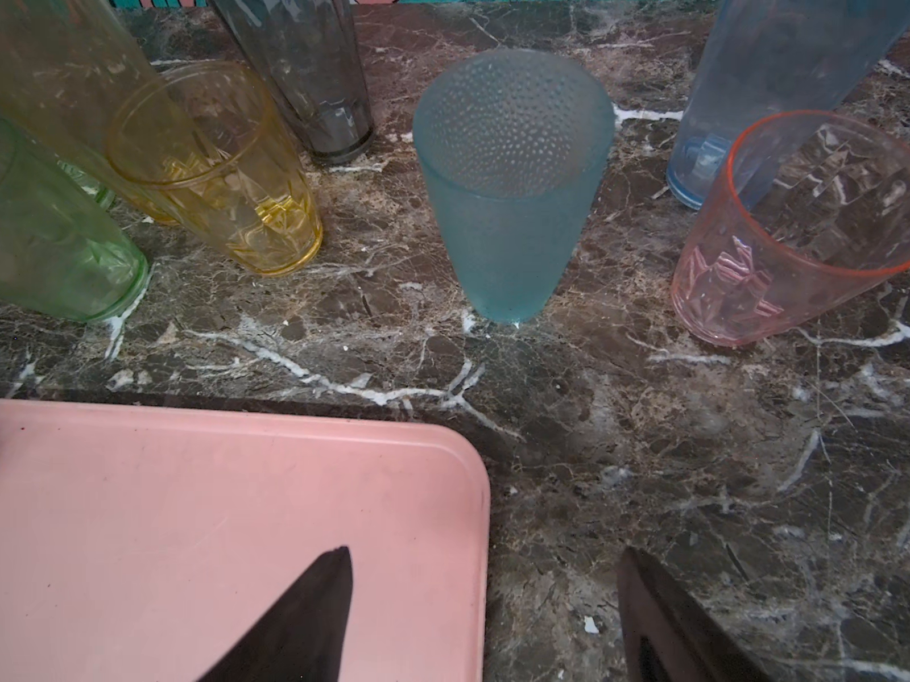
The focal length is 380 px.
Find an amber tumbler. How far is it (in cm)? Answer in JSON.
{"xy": [199, 143], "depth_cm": 23.5}
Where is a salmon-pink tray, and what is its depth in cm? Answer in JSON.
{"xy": [147, 522], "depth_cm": 21.2}
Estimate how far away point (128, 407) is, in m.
0.231
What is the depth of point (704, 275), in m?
0.199
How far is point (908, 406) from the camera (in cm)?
21.6
